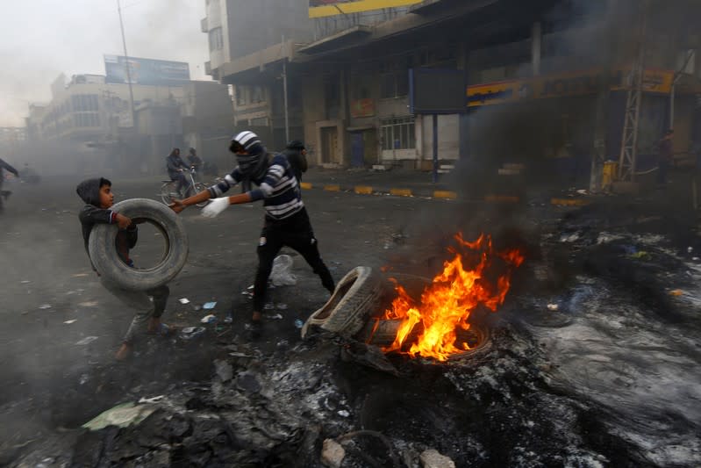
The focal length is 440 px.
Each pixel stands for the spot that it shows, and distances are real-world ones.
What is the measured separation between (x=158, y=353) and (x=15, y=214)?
37.9 feet

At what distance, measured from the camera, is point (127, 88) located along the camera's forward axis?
64.1 m

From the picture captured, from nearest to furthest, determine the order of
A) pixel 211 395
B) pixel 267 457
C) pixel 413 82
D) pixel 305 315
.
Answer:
pixel 267 457 → pixel 211 395 → pixel 305 315 → pixel 413 82

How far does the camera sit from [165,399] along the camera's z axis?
117 inches

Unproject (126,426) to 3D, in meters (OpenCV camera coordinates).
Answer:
(-1.31, 1.13, 2.58)

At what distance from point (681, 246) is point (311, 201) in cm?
965

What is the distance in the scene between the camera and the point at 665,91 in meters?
15.3

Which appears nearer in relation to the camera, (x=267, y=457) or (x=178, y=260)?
(x=267, y=457)

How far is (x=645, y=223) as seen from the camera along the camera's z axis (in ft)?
25.3

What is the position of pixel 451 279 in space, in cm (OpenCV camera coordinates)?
(103, 47, 451)

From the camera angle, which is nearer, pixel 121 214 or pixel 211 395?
pixel 211 395

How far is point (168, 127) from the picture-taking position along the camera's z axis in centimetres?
4375

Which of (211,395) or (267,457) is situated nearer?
(267,457)

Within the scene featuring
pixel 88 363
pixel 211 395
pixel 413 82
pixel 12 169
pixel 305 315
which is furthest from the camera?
pixel 413 82

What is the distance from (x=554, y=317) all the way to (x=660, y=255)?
3.08 meters

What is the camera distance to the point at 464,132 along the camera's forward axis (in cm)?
1872

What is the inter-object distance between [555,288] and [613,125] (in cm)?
1153

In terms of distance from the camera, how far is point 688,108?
56.4ft

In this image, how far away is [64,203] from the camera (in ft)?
49.8

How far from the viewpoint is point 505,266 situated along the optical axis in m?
5.79

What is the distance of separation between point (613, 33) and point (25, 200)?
63.4ft

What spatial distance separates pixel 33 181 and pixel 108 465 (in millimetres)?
29405

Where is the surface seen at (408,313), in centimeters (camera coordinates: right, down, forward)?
(51, 69, 384)
